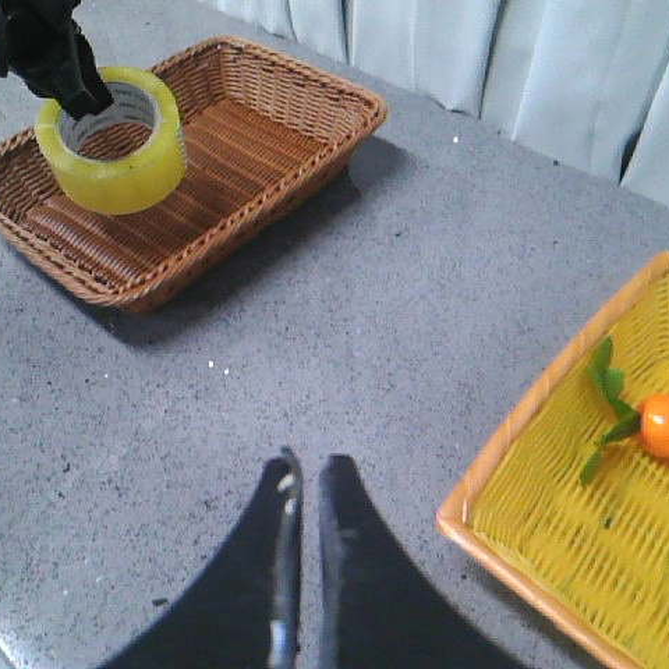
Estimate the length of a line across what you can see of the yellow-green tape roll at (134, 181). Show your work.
True size: about 10.2 cm
Opposite edges: (56, 175), (176, 110)
Size in the image = sqrt((176 - 56)^2 + (175 - 110)^2) = 136 px
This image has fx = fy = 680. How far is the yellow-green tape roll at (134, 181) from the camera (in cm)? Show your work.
Distance = focal length * true size / size in the image = 680 * 10.2 / 136 = 51.0 cm
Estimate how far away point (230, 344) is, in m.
0.539
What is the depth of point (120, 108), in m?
0.547
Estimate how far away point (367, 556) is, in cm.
8.0
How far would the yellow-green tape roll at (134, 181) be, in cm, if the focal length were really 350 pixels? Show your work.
Distance = focal length * true size / size in the image = 350 * 10.2 / 136 = 26.2 cm
